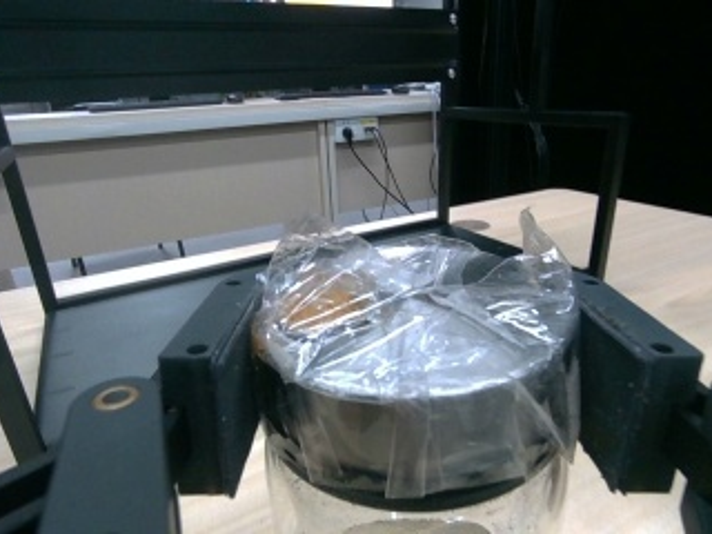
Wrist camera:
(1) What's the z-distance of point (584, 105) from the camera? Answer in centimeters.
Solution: The depth is 130.6 centimeters.
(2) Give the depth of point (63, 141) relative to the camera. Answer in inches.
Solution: Depth: 55.5 inches.
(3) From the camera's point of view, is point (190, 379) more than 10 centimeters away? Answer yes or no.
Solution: no
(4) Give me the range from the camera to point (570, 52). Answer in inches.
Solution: Depth: 51.7 inches.
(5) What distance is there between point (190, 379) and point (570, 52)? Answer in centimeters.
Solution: Looks like 152.0 centimeters.
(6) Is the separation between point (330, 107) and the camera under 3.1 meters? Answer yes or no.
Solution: yes
